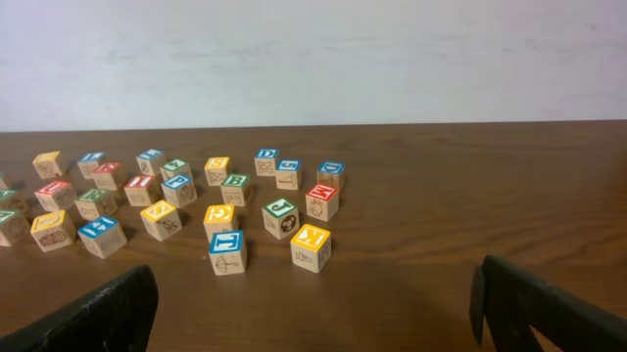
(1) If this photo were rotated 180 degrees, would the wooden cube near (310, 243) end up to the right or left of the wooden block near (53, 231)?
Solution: left
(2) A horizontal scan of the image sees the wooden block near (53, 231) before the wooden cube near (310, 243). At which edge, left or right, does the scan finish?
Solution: right
